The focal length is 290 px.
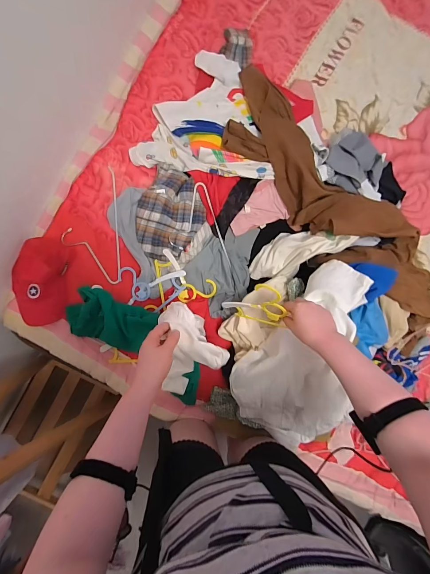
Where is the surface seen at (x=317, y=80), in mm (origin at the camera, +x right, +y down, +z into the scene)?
(339, -681, 966)

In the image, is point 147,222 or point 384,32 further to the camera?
point 384,32

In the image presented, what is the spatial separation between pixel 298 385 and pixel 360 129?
2.799 ft

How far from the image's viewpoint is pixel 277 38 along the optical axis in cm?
95.4

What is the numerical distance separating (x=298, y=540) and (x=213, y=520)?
0.16 metres

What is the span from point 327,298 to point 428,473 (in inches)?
15.93

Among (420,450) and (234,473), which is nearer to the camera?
(420,450)

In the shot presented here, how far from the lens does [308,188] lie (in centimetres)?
81.6

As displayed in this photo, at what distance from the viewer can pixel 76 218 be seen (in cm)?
87.1

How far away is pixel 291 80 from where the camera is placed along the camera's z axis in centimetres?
93.4

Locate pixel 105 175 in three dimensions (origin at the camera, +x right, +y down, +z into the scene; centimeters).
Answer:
(-32.9, -33.3, 87.9)

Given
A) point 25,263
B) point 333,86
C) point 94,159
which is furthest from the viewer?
point 333,86

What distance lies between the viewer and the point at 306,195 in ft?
2.71

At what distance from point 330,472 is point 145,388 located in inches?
30.48

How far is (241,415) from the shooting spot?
78.4 centimetres

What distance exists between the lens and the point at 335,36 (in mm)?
966

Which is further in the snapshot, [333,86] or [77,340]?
[333,86]

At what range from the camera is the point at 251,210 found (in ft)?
2.82

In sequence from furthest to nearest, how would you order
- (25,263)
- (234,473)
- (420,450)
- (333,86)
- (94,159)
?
1. (333,86)
2. (94,159)
3. (25,263)
4. (234,473)
5. (420,450)

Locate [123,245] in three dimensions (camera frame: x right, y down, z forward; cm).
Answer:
(-27.3, -12.6, 87.7)

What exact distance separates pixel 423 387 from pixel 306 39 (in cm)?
119.6

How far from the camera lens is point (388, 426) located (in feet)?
1.29

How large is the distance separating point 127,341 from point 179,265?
0.854ft
